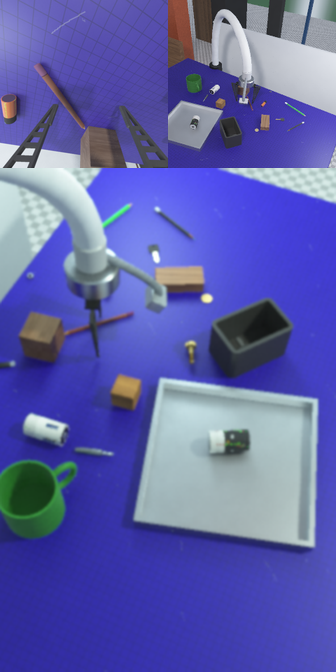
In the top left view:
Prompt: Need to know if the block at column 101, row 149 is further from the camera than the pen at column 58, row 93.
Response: Yes

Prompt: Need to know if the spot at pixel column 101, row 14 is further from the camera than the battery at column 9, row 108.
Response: No

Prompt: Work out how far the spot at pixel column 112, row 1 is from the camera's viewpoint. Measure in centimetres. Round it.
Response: Approximately 6 cm

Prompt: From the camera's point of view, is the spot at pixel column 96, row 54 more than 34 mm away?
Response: Yes

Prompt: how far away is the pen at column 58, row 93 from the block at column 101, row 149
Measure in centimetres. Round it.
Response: Approximately 11 cm

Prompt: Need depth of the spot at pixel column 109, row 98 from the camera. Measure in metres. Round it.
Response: Approximately 0.11 m

